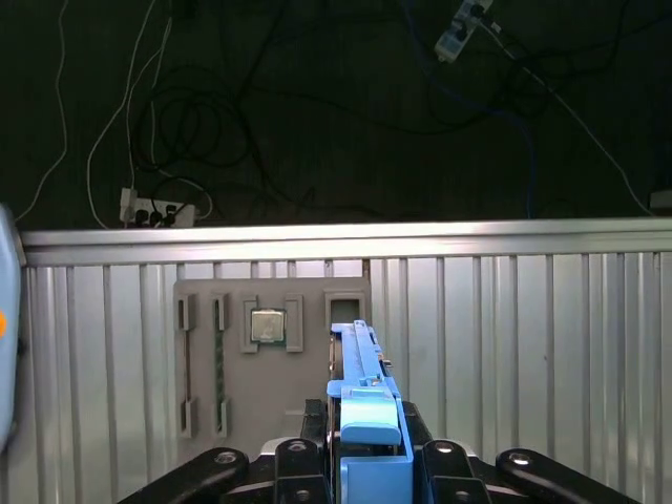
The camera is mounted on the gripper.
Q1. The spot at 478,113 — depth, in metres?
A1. ~1.28 metres

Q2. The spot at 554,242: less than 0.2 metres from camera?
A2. No

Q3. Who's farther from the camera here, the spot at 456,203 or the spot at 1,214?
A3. The spot at 456,203

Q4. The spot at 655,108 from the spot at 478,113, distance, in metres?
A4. ~0.56 metres

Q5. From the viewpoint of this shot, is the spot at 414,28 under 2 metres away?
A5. Yes

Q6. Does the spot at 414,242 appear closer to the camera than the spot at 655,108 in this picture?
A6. Yes

